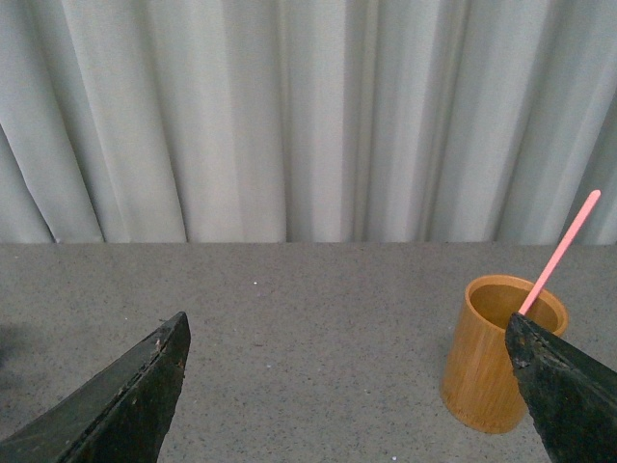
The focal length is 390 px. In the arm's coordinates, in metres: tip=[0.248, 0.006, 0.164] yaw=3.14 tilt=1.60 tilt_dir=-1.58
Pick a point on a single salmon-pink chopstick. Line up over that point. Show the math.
Single salmon-pink chopstick: pixel (560, 254)
Where the gripper would land: below the picture
Gap right in the picture ≈ 0.207 m
Gap up in the picture ≈ 0.206 m
Picture right, in the arm's axes = (cos(yaw), sin(yaw)) = (cos(3.14), sin(3.14)) = (-1.000, 0.002)
Picture up, in the arm's axes = (-sin(yaw), cos(yaw)) = (-0.002, -1.000)
Move = gap right × picture right + gap up × picture up = 0.207 × (-1.000, 0.002) + 0.206 × (-0.002, -1.000) = (-0.207, -0.206) m
New position = tip + move = (0.248, 0.006) + (-0.207, -0.206) = (0.041, -0.200) m
Length of the move = √((-0.207)² + (-0.206)²) = 0.292 m
Lined up to begin with (within 0.02 m)? 0.292 ≥ 0.02, so no
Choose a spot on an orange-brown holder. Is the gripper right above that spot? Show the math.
Orange-brown holder: pixel (496, 361)
Where the gripper would land: below the picture
Gap right in the picture ≈ 0.142 m
Gap up in the picture ≈ 0.151 m
Picture right, in the arm's axes = (cos(yaw), sin(yaw)) = (cos(3.14), sin(3.14)) = (-1.000, 0.002)
Picture up, in the arm's axes = (-sin(yaw), cos(yaw)) = (-0.002, -1.000)
Move = gap right × picture right + gap up × picture up = 0.142 × (-1.000, 0.002) + 0.151 × (-0.002, -1.000) = (-0.142, -0.151) m
New position = tip + move = (0.248, 0.006) + (-0.142, -0.151) = (0.106, -0.145) m
Length of the move = √((-0.142)² + (-0.151)²) = 0.207 m
Lined up (within 0.02 m)? 0.207 ≥ 0.02, so no
